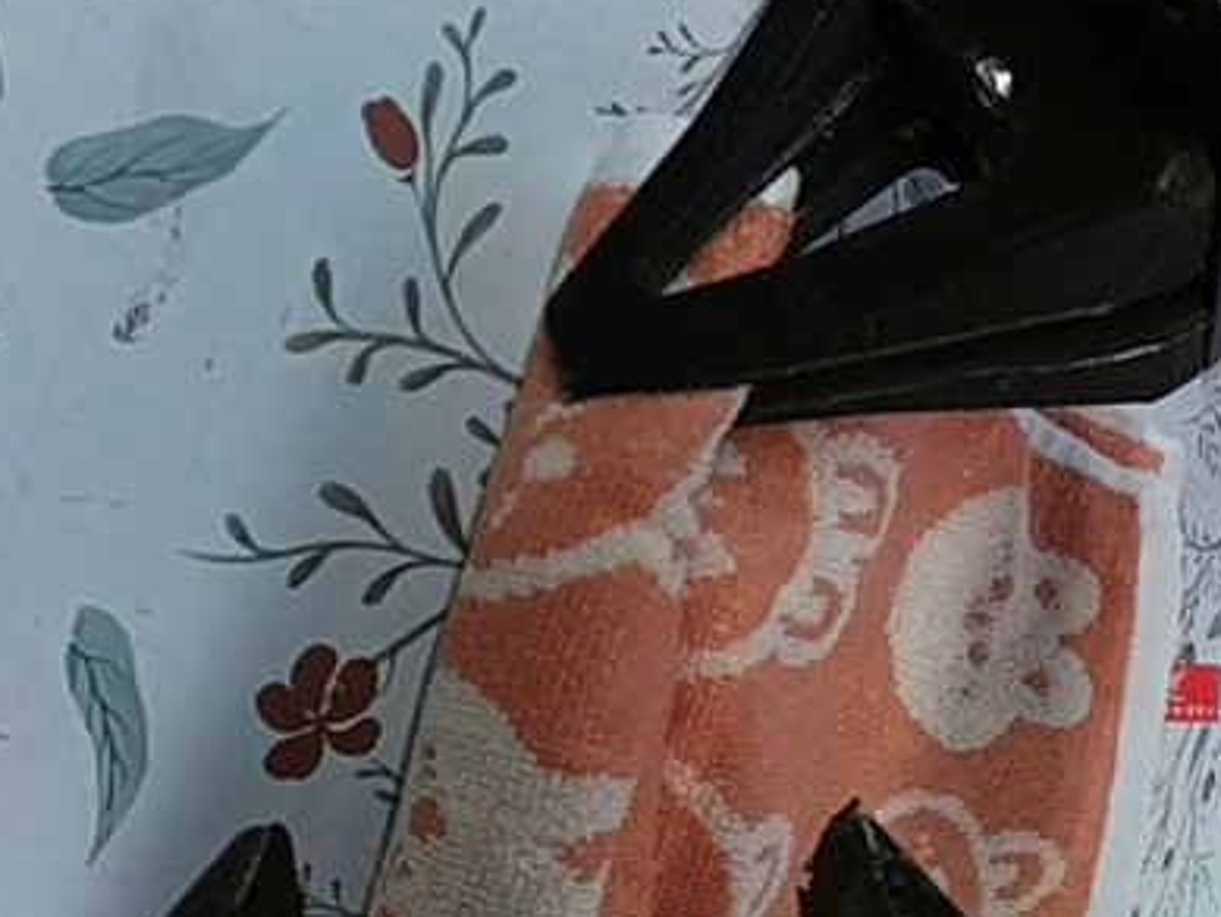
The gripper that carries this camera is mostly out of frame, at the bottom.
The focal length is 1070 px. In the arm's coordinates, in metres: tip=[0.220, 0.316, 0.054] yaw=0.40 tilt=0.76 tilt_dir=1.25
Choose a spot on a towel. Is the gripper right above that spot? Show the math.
Towel: pixel (720, 632)
Where the gripper would land: (462, 817)
Offset right in the image ≈ 0.044 m
Offset up in the image ≈ 0.014 m
Image right, in the arm's axes = (cos(yaw), sin(yaw)) = (cos(0.40), sin(0.40)) = (0.921, 0.389)
Image up, in the arm's axes = (-sin(yaw), cos(yaw)) = (-0.389, 0.921)
Move = offset right * image right + offset up * image up = 0.044 * (0.921, 0.389) + 0.014 * (-0.389, 0.921) = (0.035, 0.030) m
Goal = tip + move = (0.220, 0.316) + (0.035, 0.030) = (0.255, 0.346) m
Length of the move = sqrt(0.035^2 + 0.030^2) = 0.046 m
Lined up (within 0.02 m)? 0.046 >= 0.02, so no
